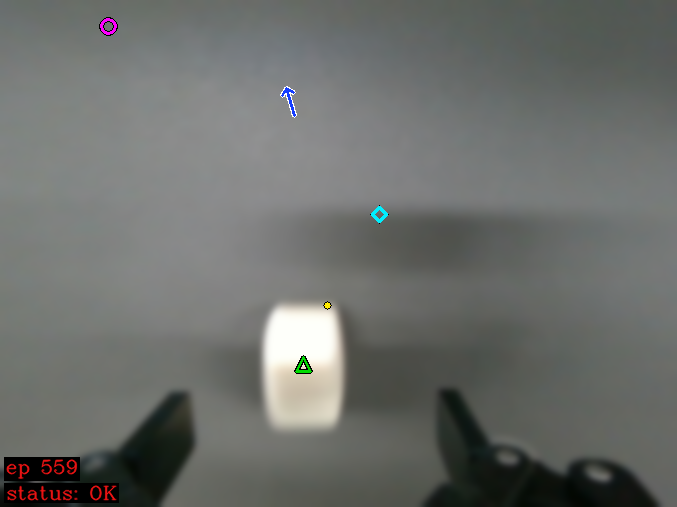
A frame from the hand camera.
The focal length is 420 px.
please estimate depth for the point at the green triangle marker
19.1cm
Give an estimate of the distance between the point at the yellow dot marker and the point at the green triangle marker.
3.6cm
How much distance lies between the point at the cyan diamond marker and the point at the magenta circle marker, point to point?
15.5cm
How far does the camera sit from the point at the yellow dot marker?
21.6cm
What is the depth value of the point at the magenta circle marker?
19.7cm
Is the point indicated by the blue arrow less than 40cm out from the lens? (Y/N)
Y
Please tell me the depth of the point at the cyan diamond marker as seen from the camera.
20.9cm
